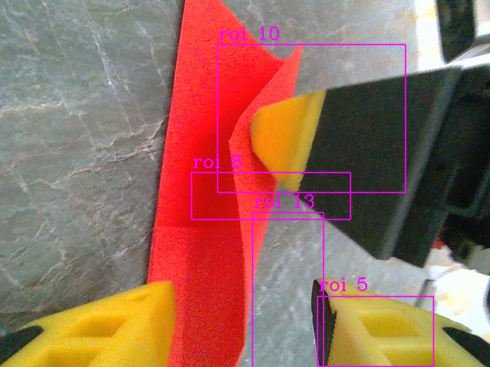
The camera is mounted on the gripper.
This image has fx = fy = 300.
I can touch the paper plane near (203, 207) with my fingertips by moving 2 cm left, 1 cm up and 4 cm forward.
